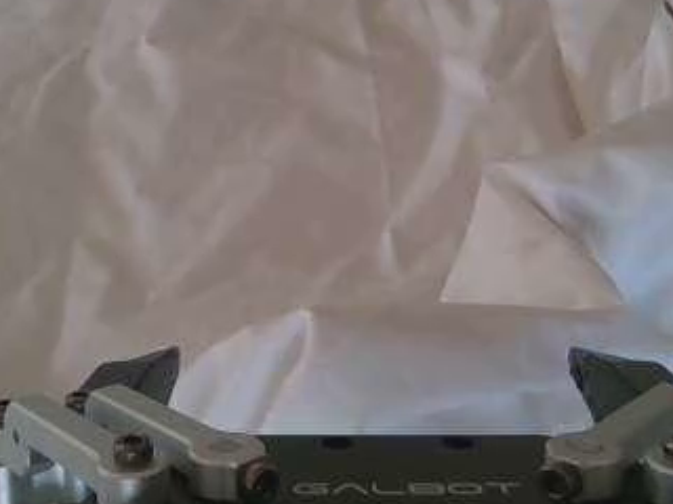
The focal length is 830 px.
Q1. Please tell me whether the point at column 282, row 385 or the point at column 22, row 43 is farther from the camera.
A1. the point at column 22, row 43

Q2. Please tell me whether the point at column 644, row 80 or the point at column 402, row 38 is farther from the camera.
A2. the point at column 402, row 38

Q3. Please tell me whether the point at column 15, row 108 or the point at column 114, row 267 is farther from the camera.
A3. the point at column 15, row 108

Q4. Camera-to-point at column 610, row 66 range?
A4. around 619 mm

Q5. dist the point at column 402, row 38 to the point at column 114, row 267?
A5. around 326 mm

Q6. Between the point at column 22, row 43 and the point at column 610, row 66, how far is it?
A6. around 542 mm

